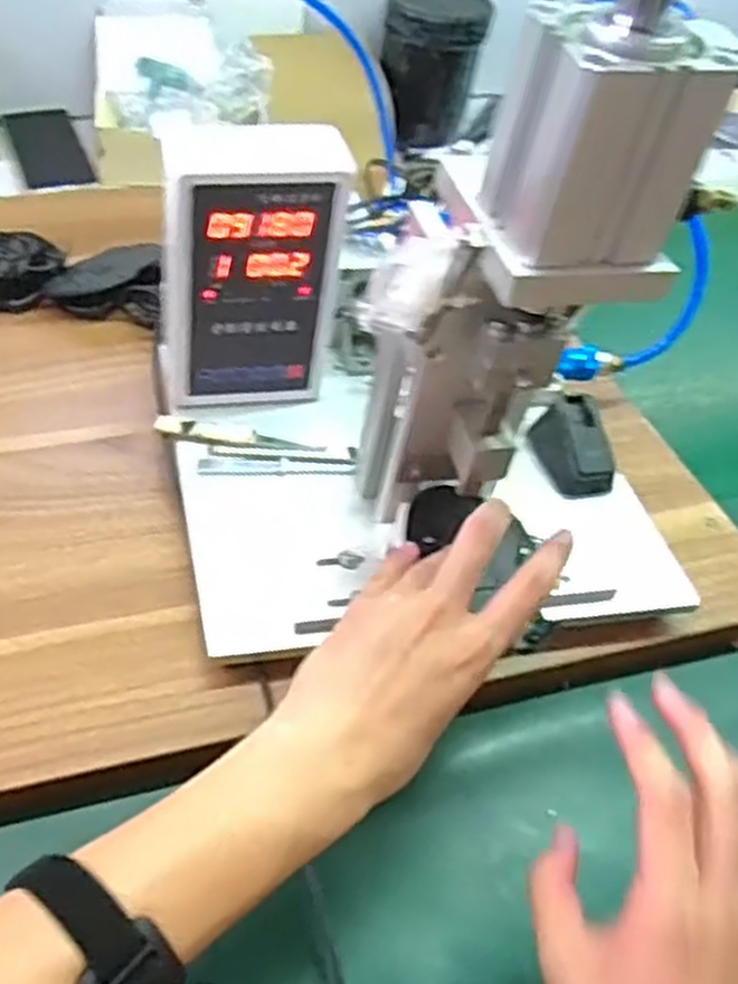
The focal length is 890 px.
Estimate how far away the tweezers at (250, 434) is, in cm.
60.9
